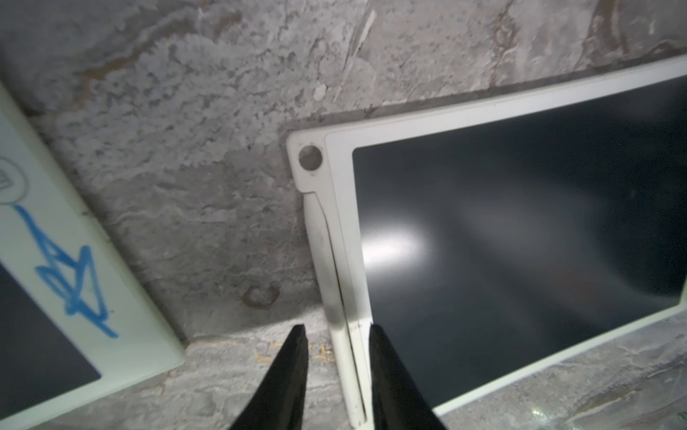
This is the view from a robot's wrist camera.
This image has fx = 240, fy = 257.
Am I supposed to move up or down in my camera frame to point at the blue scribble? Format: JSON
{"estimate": "up"}

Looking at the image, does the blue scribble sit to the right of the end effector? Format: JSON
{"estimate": false}

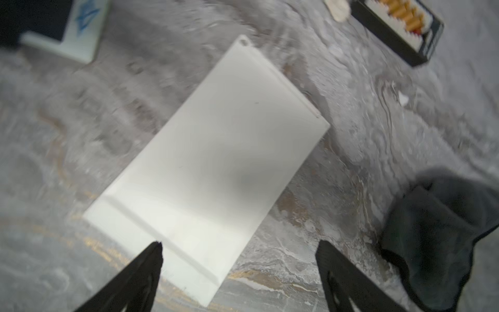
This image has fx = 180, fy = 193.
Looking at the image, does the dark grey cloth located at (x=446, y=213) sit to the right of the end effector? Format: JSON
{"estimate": true}

